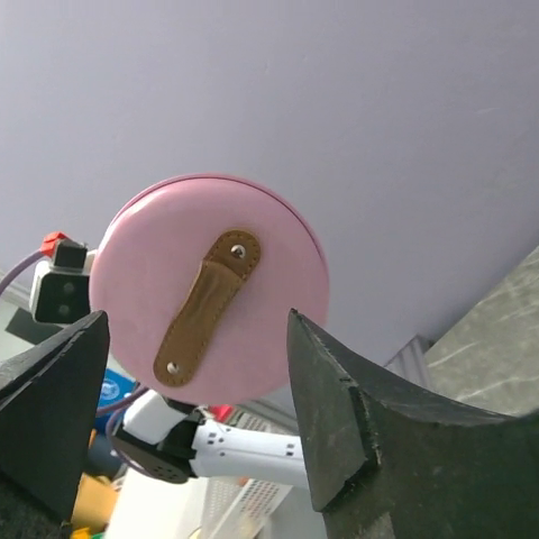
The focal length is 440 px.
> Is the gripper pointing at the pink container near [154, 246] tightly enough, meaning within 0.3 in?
No.
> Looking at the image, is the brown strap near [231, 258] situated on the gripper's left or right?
Right.
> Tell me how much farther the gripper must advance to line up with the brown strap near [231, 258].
0.036 m.
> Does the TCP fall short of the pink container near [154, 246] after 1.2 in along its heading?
Yes.
